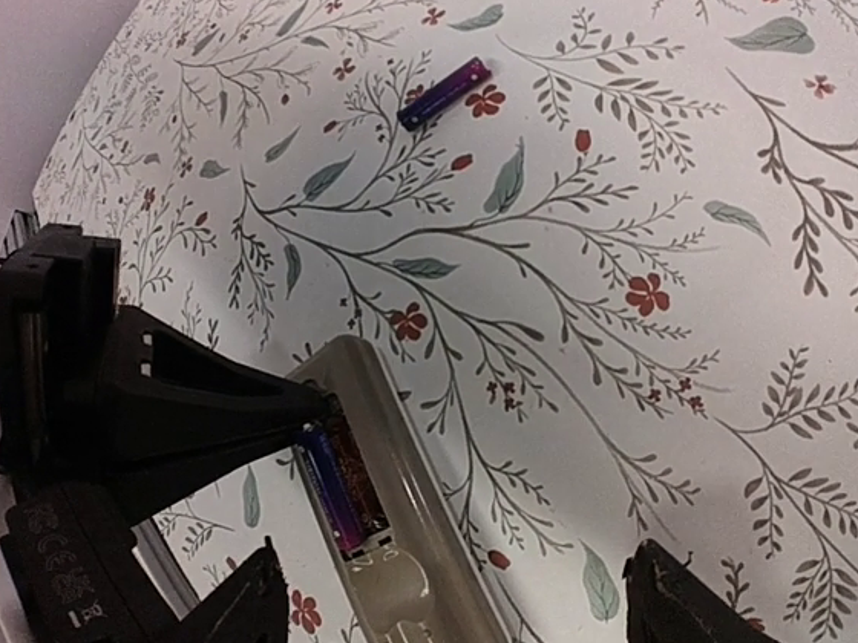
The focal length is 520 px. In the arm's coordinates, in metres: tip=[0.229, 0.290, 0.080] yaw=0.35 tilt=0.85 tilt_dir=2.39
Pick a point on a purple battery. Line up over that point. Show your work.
Purple battery: at (471, 75)
Where the gripper would land: (558, 524)
Offset right in the picture ≈ -0.018 m
Offset up in the picture ≈ 0.172 m
Picture right, in the arm's axes = (cos(yaw), sin(yaw)) = (cos(0.35), sin(0.35)) = (0.939, 0.343)
Picture up, in the arm's axes = (-sin(yaw), cos(yaw)) = (-0.343, 0.939)
Move = offset right * picture right + offset up * picture up = -0.018 * (0.939, 0.343) + 0.172 * (-0.343, 0.939) = (-0.076, 0.155) m
Target = tip + move = (0.229, 0.290) + (-0.076, 0.155) = (0.153, 0.445) m
Distance to move = sqrt((-0.076)^2 + 0.155^2) = 0.173 m
Lined up before the move (within 0.02 m)? 0.173 >= 0.02, so no
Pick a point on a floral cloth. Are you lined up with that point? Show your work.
Floral cloth: at (635, 277)
Where the gripper would land: (558, 524)
Offset right in the picture ≈ 0.031 m
Offset up in the picture ≈ 0.077 m
Picture right, in the arm's axes = (cos(yaw), sin(yaw)) = (cos(0.35), sin(0.35)) = (0.939, 0.343)
Picture up, in the arm's axes = (-sin(yaw), cos(yaw)) = (-0.343, 0.939)
Move = offset right * picture right + offset up * picture up = 0.031 * (0.939, 0.343) + 0.077 * (-0.343, 0.939) = (0.003, 0.083) m
Target = tip + move = (0.229, 0.290) + (0.003, 0.083) = (0.232, 0.373) m
Distance to move = sqrt(0.003^2 + 0.083^2) = 0.083 m
Lined up (within 0.02 m)? 0.083 >= 0.02, so no
